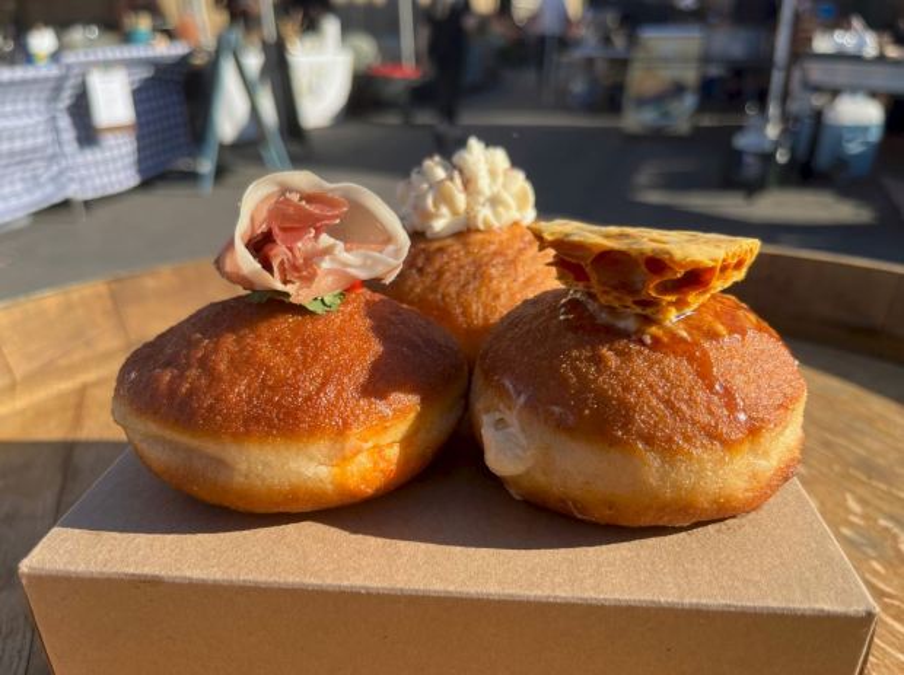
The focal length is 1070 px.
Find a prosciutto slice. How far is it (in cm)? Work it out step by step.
Location: (311, 238)
Edge pixels: (223, 247), (407, 235)
Span in the image = √((407 − 223)² + (247 − 235)²) = 184 px
True span ≈ 5.0 cm
Depth = focal length × true span ÷ span in the image = 1070 × 5.0 ÷ 184 = 29.1 cm
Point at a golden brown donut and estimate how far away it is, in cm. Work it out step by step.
Location: (290, 401)
Edge pixels: (115, 416), (465, 387)
Span in the image = √((465 − 115)² + (416 − 387)²) = 351 px
True span ≈ 9.0 cm
Depth = focal length × true span ÷ span in the image = 1070 × 9.0 ÷ 351 = 27.4 cm
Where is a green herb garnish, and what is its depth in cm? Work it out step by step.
Location: (309, 305)
Edge pixels: (245, 296), (341, 302)
Span in the image = √((341 − 245)² + (302 − 296)²) = 96 px
True span ≈ 2.6 cm
Depth = focal length × true span ÷ span in the image = 1070 × 2.6 ÷ 96 = 29.0 cm
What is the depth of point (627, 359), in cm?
26.5
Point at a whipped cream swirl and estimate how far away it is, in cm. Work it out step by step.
Location: (465, 193)
Edge pixels: (398, 200), (531, 185)
Span in the image = √((531 − 398)² + (200 − 185)²) = 134 px
True span ≈ 4.7 cm
Depth = focal length × true span ÷ span in the image = 1070 × 4.7 ÷ 134 = 37.5 cm
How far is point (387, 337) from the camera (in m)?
0.29
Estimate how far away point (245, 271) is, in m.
0.28
